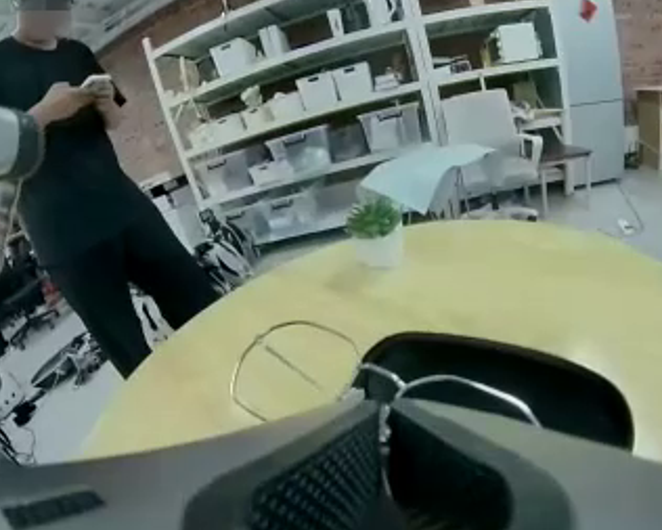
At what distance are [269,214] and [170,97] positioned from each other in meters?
1.217

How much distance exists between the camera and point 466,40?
203.5cm

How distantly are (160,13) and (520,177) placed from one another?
351.4cm

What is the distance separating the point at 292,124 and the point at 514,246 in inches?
94.87

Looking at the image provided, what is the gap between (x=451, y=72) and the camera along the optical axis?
1842 millimetres

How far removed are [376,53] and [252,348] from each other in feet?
8.892

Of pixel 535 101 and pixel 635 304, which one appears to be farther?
pixel 535 101

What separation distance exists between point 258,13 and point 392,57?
1112 mm

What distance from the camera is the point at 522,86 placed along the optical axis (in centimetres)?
185.7

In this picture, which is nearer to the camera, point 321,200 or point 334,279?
point 334,279

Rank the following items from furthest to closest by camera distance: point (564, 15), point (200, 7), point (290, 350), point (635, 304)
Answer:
point (200, 7) → point (564, 15) → point (290, 350) → point (635, 304)

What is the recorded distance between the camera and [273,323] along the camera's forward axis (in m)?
0.365

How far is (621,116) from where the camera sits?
1608 mm

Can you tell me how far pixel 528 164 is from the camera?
1.512 meters

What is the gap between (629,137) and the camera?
6.518 ft

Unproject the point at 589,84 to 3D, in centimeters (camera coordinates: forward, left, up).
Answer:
(157.4, -180.1, 128.5)

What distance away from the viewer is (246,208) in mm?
2491

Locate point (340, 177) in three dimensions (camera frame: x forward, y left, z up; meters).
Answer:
(2.661, -0.071, 0.757)

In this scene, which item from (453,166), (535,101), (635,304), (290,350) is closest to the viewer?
(635,304)

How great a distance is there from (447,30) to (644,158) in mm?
2168

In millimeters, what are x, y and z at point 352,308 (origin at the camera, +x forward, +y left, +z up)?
(340, -23, -48)

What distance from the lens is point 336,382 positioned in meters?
0.254
